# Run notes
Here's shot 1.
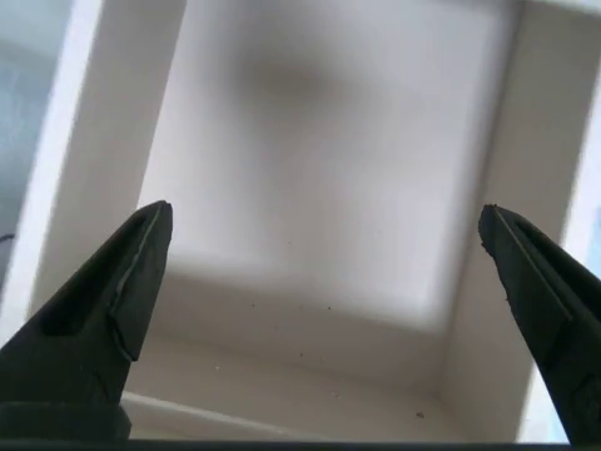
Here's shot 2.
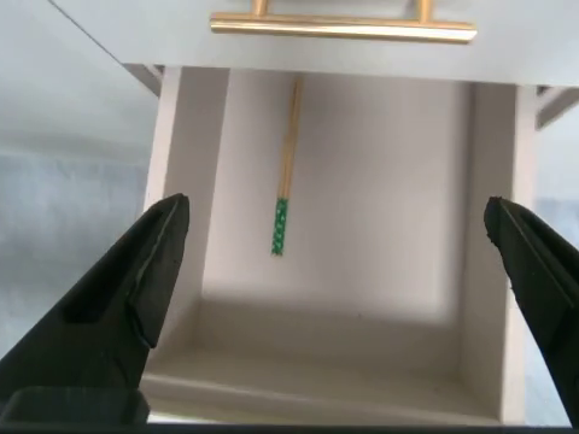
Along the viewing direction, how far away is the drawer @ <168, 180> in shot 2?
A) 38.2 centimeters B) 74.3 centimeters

A)

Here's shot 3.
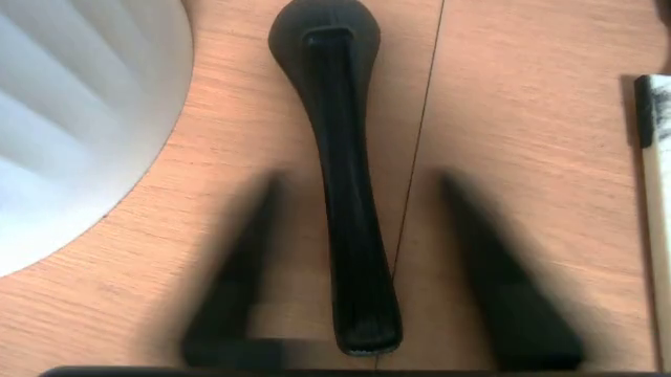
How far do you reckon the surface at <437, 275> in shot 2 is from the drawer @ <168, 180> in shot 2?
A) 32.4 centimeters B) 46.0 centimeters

A)

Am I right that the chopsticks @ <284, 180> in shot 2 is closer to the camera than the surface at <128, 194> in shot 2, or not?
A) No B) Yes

B)

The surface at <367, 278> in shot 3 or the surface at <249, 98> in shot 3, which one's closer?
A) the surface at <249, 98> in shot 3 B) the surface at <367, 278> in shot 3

B)

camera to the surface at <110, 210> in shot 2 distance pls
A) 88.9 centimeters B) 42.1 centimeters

A)

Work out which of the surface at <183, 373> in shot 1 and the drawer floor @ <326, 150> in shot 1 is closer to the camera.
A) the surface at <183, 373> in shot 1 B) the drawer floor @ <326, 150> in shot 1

A)

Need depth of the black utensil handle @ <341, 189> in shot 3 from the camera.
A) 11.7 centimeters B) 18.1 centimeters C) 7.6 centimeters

A)

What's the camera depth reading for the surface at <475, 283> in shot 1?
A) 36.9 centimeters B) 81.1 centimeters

A)

